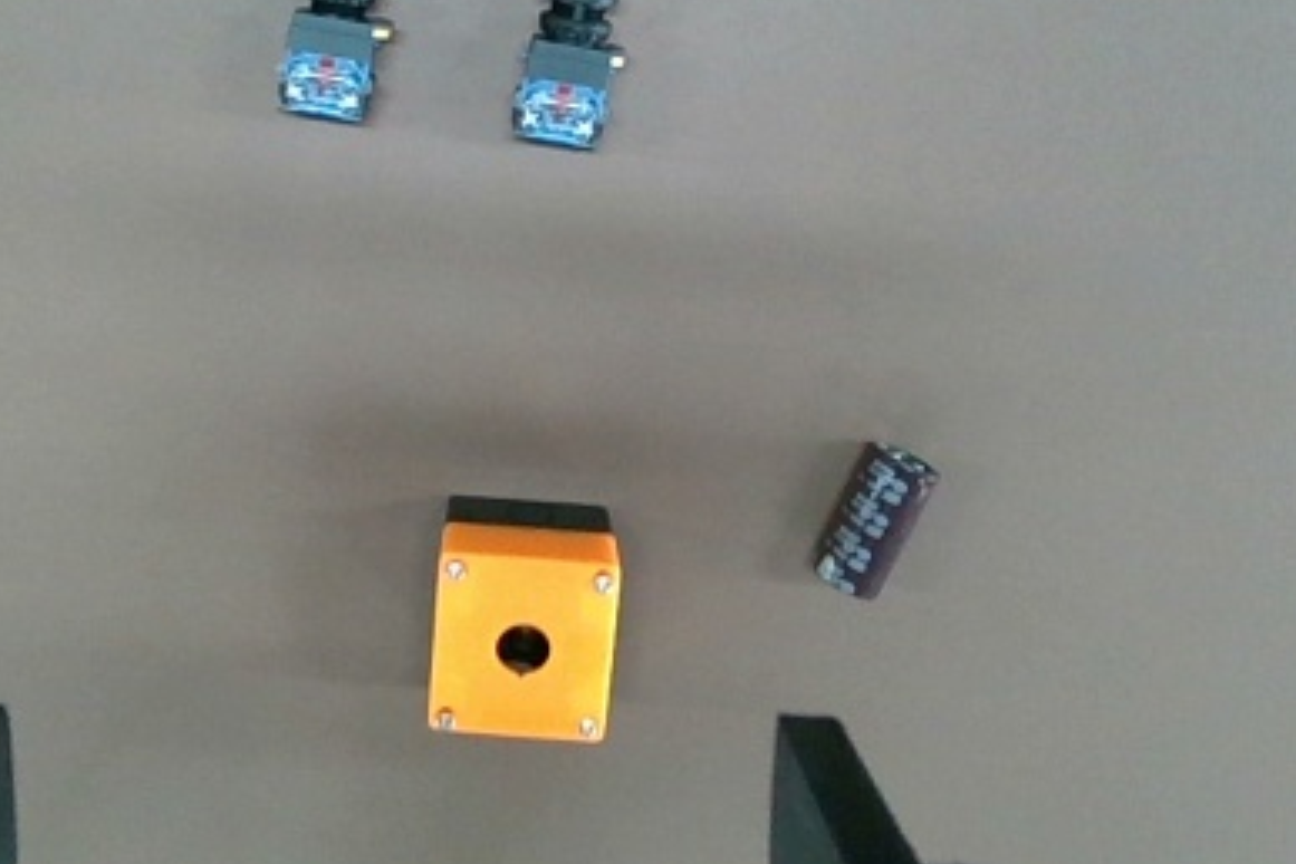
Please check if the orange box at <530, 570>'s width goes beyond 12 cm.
No
